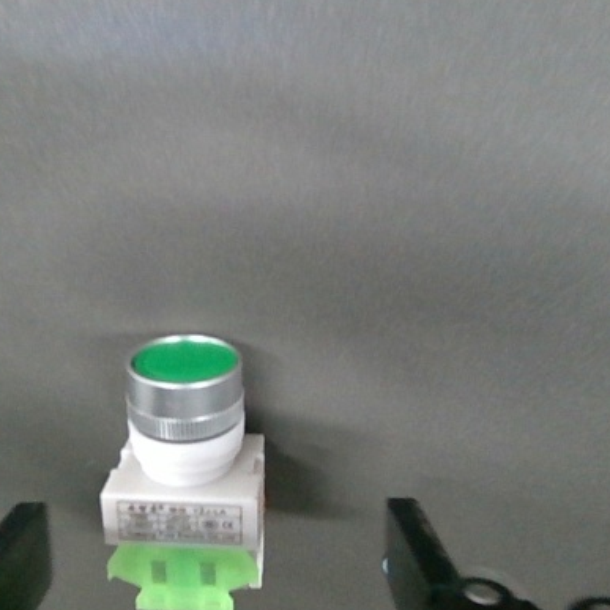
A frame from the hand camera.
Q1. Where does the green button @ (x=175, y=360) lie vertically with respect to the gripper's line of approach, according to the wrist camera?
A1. 0.052 m up

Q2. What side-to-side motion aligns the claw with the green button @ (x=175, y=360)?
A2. 0.009 m to the left

